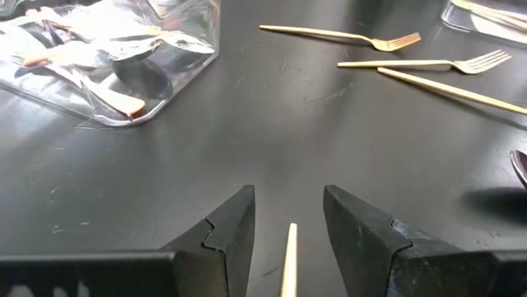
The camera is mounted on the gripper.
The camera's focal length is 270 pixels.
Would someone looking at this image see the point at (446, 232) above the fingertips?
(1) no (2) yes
1
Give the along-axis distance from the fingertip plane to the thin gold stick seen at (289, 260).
0.8in
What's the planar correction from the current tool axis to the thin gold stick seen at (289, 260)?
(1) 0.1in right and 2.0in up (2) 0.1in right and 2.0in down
2
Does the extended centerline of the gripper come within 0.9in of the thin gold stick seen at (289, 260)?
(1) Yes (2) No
2
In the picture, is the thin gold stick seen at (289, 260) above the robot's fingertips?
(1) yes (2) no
2
